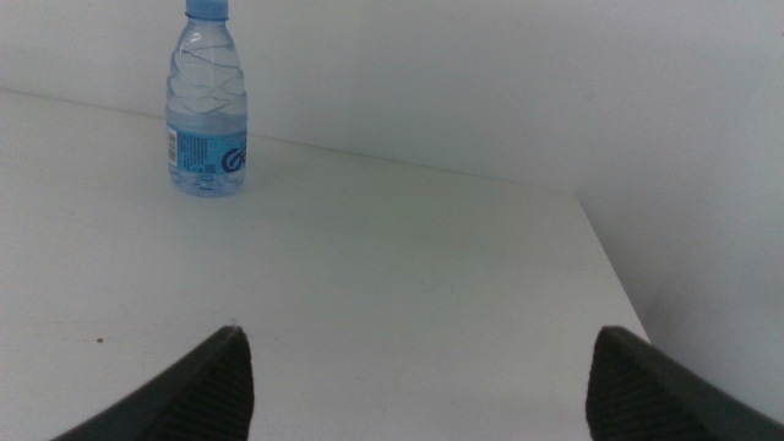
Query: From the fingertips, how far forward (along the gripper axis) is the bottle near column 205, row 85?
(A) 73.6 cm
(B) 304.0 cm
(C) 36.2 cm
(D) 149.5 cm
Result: C
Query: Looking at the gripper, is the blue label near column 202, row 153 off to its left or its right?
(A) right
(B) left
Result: B
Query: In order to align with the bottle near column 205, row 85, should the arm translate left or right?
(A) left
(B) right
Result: A
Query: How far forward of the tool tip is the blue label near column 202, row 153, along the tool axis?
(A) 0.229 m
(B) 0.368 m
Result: B
